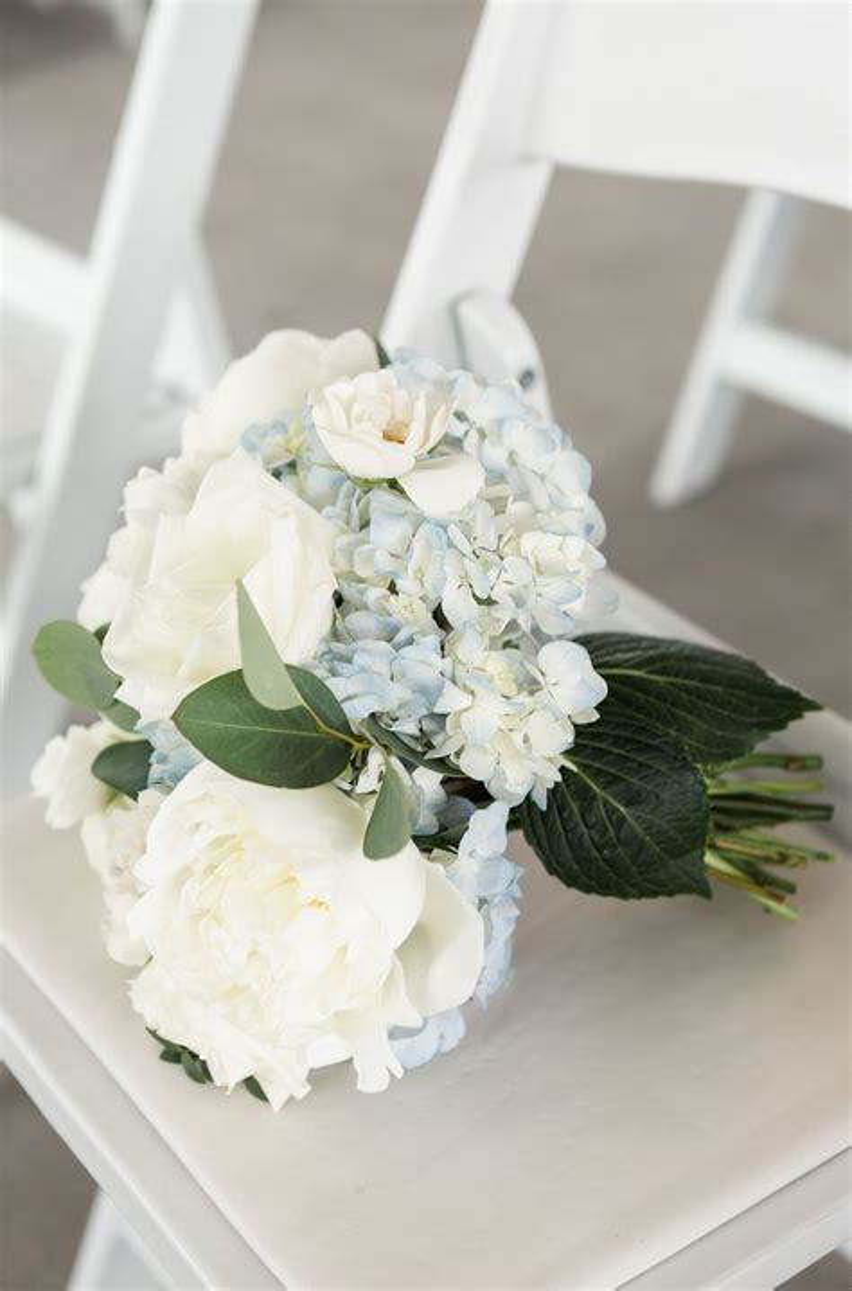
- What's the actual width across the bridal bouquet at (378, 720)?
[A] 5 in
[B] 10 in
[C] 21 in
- [B] 10 in
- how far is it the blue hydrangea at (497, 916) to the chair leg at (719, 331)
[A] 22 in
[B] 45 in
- [B] 45 in
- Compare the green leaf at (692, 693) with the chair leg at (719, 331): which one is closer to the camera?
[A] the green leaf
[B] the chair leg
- [A] the green leaf
